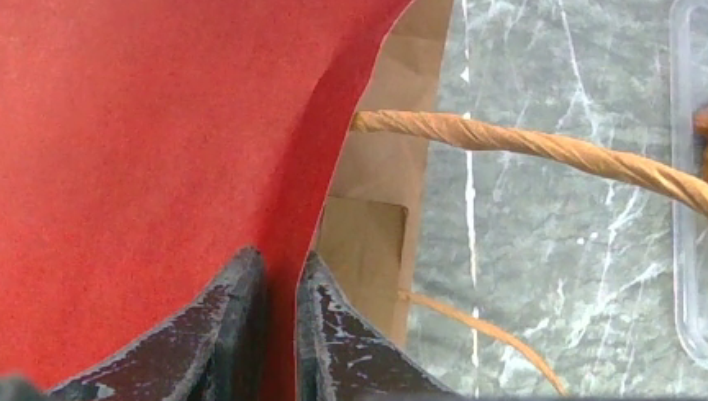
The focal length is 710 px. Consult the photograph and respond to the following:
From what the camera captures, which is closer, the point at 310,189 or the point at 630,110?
the point at 310,189

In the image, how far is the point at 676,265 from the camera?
43.5 centimetres

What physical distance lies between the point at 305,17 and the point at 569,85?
0.296m

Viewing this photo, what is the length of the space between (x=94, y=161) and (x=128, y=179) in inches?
0.48

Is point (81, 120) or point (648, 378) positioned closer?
point (81, 120)

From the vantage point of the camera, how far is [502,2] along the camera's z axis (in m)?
0.445

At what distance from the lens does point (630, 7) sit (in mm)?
478

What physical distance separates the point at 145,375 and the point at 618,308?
379 millimetres

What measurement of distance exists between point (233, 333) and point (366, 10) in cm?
11.1

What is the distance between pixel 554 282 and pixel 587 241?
0.113ft

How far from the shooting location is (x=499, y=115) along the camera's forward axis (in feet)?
1.389

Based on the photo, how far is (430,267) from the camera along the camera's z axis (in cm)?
38.4

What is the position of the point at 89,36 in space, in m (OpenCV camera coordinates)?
(-0.077, -0.048, 0.200)

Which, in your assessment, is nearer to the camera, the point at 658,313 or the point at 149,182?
the point at 149,182

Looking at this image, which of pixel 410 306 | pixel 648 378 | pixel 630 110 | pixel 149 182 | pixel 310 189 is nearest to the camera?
pixel 310 189

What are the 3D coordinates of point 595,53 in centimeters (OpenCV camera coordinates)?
(15.3, -9.4, 45.8)

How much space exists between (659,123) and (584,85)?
5.6 cm

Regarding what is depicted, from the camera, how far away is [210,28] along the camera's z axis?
0.195m

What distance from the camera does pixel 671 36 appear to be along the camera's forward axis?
0.472m

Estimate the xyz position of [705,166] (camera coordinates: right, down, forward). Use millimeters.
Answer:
(217, -22, 451)

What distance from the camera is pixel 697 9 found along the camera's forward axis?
0.489m

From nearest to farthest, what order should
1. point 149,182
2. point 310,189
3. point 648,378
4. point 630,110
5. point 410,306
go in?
point 310,189 → point 149,182 → point 410,306 → point 648,378 → point 630,110

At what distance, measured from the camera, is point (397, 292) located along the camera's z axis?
34.2 cm
